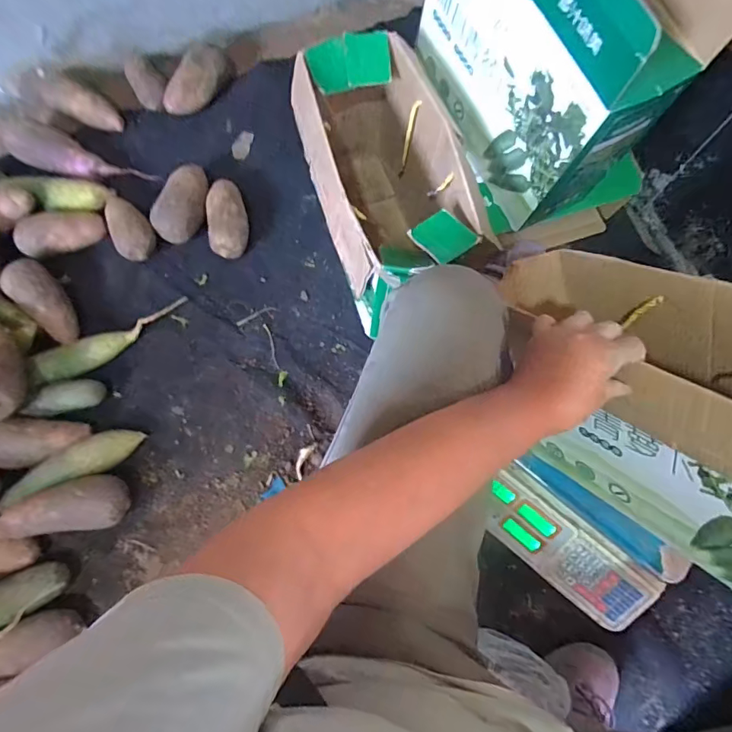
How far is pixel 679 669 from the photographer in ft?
2.213

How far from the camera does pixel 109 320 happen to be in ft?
2.578

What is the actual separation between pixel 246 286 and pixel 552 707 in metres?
0.714

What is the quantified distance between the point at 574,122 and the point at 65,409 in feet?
2.596

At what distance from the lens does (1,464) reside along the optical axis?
2.131 feet

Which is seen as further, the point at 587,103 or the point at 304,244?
the point at 304,244

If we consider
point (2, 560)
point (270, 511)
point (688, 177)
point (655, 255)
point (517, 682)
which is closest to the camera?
point (270, 511)

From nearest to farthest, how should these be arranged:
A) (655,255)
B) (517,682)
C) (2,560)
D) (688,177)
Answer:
(517,682), (2,560), (688,177), (655,255)

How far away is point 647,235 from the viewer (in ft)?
2.851

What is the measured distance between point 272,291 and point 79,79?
54.1cm

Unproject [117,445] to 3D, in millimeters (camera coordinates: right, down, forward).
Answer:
(-382, 122, 721)

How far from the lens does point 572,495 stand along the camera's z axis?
675 mm

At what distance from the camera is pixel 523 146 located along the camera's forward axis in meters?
0.639

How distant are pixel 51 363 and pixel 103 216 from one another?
0.263 m

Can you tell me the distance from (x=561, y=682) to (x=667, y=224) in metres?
0.752

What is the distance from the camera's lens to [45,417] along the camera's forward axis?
698 millimetres

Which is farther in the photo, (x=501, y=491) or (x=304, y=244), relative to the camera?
(x=304, y=244)

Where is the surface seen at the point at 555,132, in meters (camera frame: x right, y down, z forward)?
(0.232, -0.286, 0.575)

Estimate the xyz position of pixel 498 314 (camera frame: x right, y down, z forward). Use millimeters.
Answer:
(116, -45, 410)

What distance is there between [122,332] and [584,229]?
2.778ft

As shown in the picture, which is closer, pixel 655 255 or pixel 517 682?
pixel 517 682

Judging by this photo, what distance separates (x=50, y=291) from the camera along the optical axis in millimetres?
766

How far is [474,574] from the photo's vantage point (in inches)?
16.77
